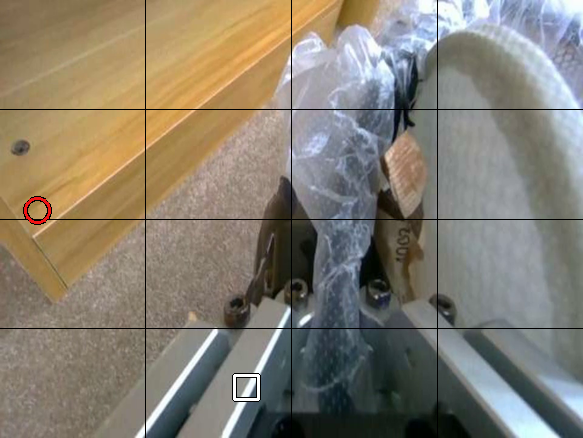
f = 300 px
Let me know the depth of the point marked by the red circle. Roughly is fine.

254 millimetres

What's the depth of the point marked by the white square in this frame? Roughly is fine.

67 millimetres

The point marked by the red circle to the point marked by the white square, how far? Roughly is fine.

284 millimetres

